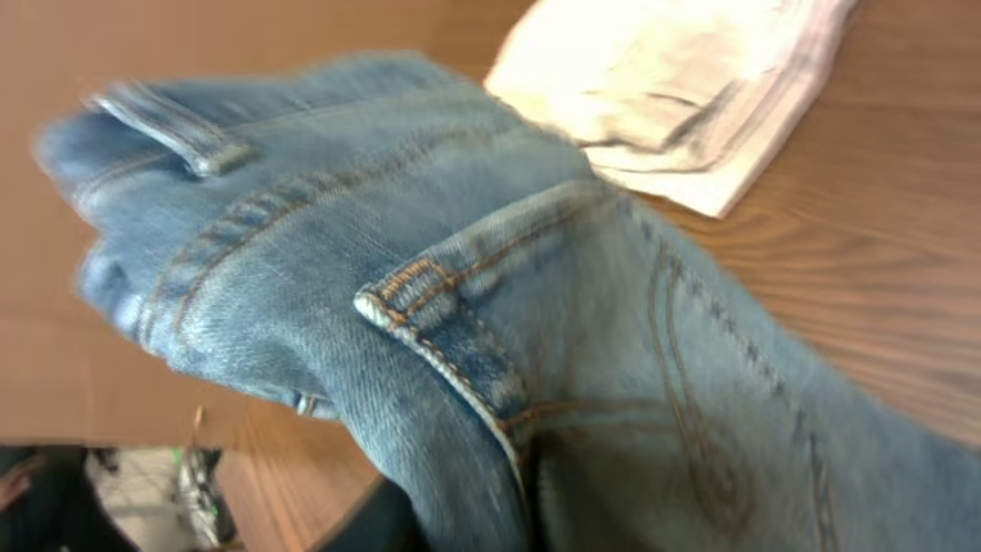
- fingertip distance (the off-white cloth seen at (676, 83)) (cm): 37.8
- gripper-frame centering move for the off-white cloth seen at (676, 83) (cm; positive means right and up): 14.7, 4.6
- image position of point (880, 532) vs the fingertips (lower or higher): lower
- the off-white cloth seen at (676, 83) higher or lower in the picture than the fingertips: higher
